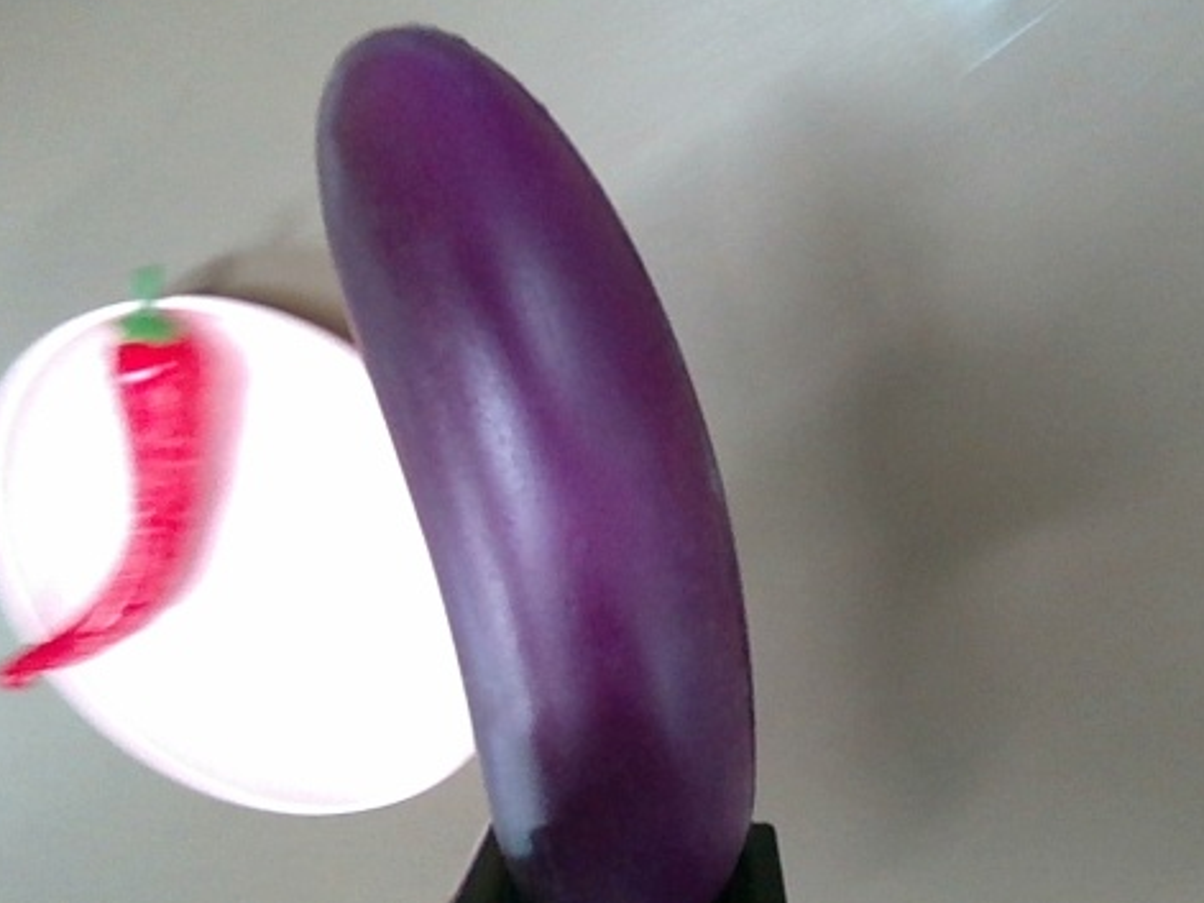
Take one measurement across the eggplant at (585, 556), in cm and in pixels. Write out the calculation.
True size ≈ 3.7 cm
Edge pixels: (440, 590), (726, 524)
Size in the image = √((726 − 440)² + (590 − 524)²) = 294 px
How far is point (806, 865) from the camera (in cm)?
37.8
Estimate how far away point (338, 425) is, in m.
0.336
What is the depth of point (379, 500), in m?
0.344
